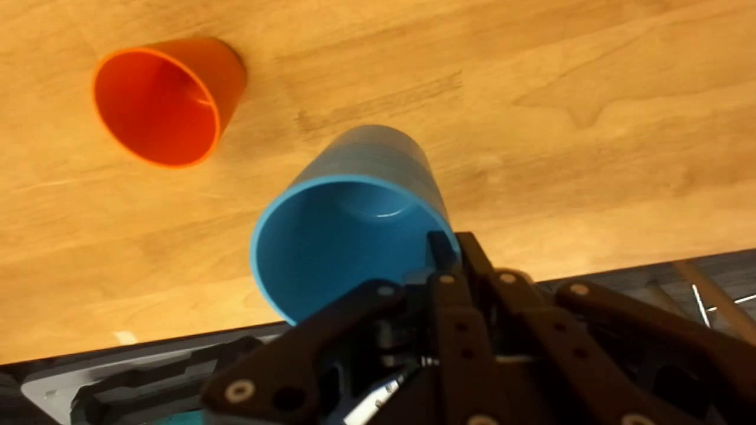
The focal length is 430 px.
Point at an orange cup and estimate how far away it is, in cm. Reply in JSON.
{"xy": [169, 83], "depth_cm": 32.5}
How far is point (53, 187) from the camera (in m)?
0.406
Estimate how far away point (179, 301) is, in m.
0.479
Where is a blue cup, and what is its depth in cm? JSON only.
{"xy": [339, 235], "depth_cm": 21.6}
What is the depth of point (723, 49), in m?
0.291
